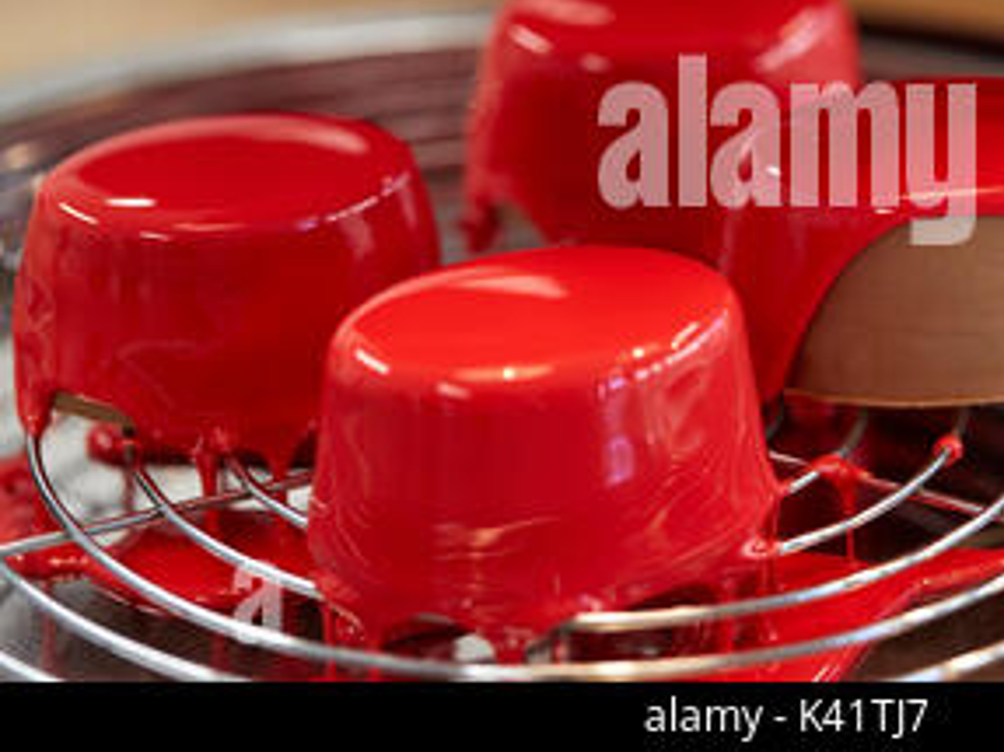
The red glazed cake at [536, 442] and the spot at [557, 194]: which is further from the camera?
the spot at [557, 194]
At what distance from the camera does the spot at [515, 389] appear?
about 46.8 centimetres
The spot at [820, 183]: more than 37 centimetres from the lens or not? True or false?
true
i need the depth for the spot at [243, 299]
about 52.8 centimetres
